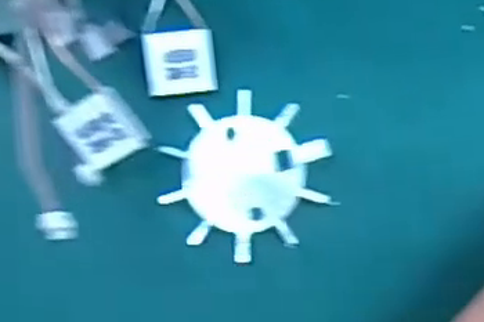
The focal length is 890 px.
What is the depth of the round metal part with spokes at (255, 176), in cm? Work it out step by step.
Edge pixels: (156, 200), (332, 200)
True span ~ 4.4 cm
Span in pixels = 332 - 156 = 176 px
Depth = focal length * true span / span in pixels = 890 * 4.4 / 176 = 22.3 cm
